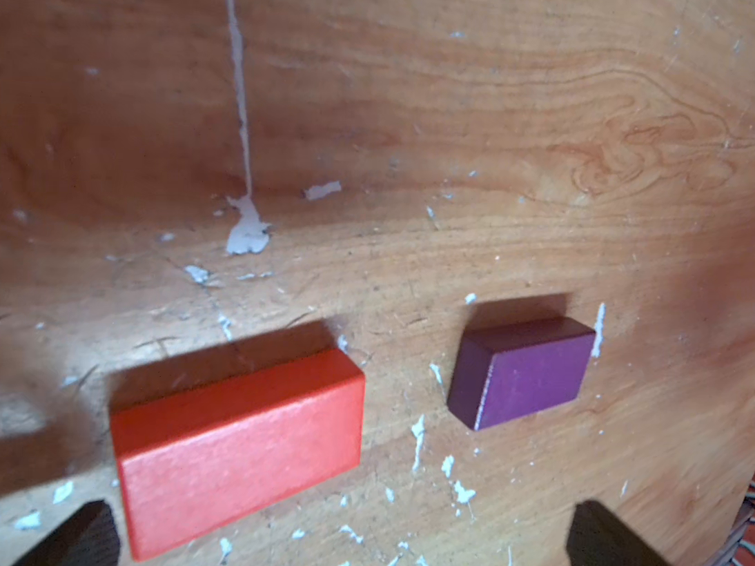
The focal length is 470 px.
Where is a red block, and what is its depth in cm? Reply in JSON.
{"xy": [236, 453], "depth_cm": 10.7}
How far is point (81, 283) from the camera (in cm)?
9.1
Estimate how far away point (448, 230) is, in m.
0.140
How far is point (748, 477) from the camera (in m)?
0.456
